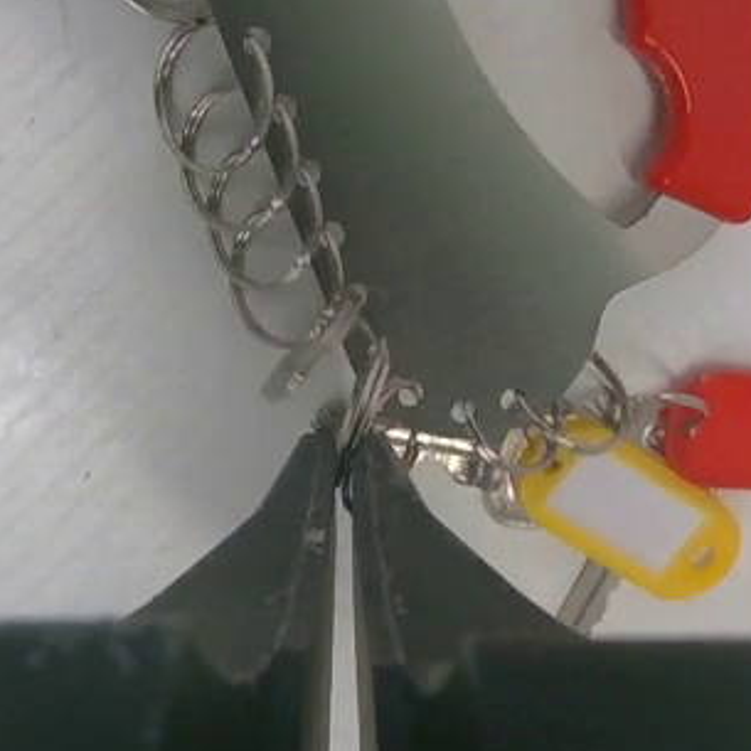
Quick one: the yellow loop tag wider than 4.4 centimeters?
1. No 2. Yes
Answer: 1. No
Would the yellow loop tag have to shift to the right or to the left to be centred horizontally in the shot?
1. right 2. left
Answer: 2. left
